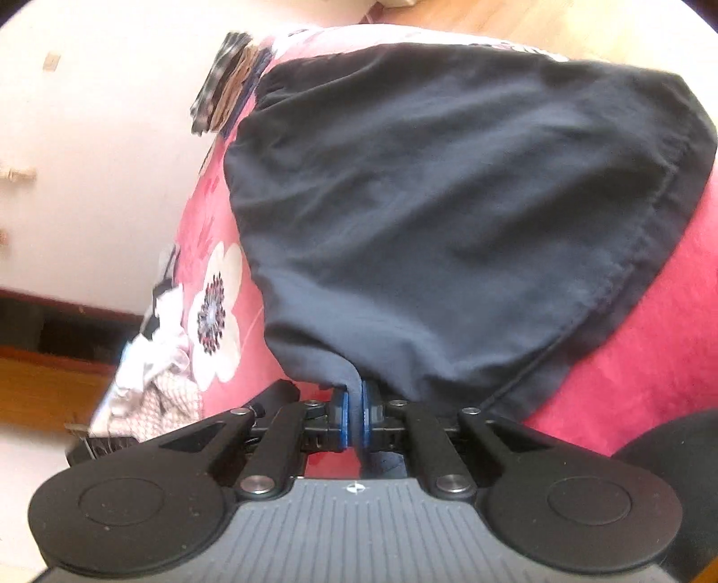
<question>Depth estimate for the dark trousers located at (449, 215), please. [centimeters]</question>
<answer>roughly 16.8 cm</answer>
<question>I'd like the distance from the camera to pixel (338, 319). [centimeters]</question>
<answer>roughly 17.1 cm</answer>
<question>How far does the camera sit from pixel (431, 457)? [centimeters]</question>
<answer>roughly 6.7 cm</answer>
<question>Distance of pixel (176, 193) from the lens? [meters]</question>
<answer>roughly 1.473 m</answer>
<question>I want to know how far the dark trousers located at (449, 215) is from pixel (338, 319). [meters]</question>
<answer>roughly 0.079 m</answer>
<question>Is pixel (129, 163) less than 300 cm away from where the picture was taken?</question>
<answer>yes</answer>
